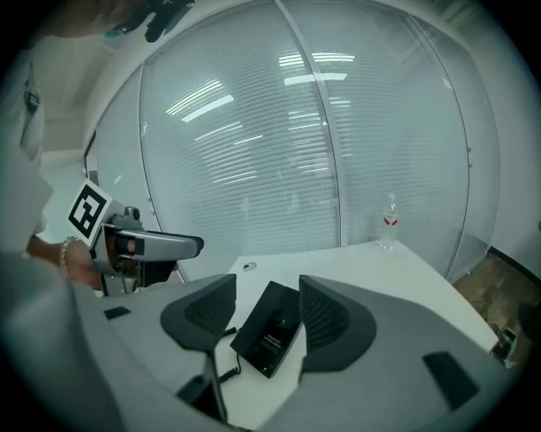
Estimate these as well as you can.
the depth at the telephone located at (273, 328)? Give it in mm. 232 millimeters
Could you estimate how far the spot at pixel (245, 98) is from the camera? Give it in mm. 474 millimeters
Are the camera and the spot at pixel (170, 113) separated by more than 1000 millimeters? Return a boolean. false
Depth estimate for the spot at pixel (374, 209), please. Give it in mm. 519 millimeters
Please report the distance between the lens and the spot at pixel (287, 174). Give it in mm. 558 millimeters
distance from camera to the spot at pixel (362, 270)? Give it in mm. 405 millimeters
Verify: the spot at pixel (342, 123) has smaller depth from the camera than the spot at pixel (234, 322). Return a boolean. false
